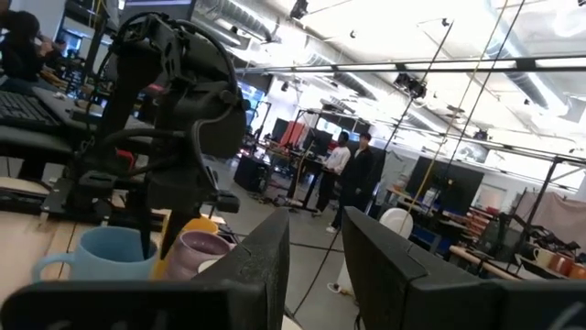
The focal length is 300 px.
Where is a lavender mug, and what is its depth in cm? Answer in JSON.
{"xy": [192, 256], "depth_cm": 39.1}
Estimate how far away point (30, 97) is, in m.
1.190
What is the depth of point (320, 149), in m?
5.035
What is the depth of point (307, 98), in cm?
551.5
